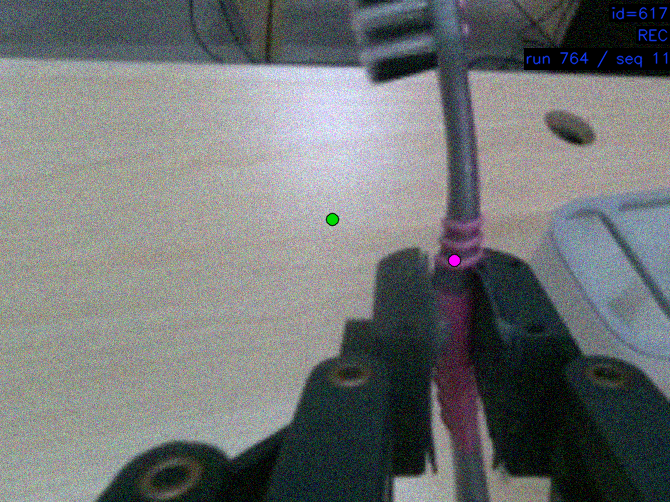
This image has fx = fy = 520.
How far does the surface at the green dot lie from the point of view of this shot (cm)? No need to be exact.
It's roughly 34 centimetres from the lens.

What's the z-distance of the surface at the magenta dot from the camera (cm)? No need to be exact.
About 10 centimetres.

